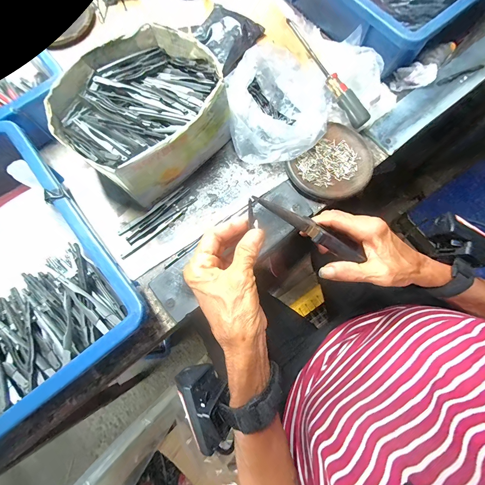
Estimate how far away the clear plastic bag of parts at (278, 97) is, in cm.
33.5
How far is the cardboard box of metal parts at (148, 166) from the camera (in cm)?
31.4
